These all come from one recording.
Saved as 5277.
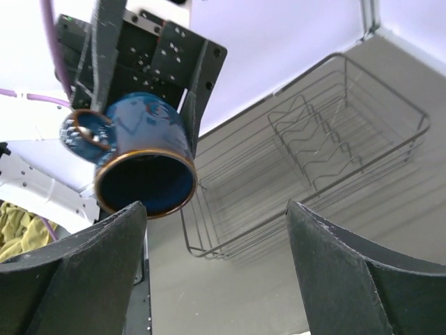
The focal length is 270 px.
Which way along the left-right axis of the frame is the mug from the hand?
left

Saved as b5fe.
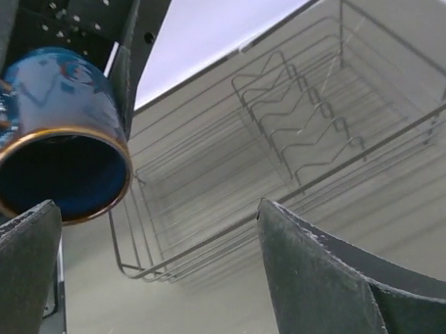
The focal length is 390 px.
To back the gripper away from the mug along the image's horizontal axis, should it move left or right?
right

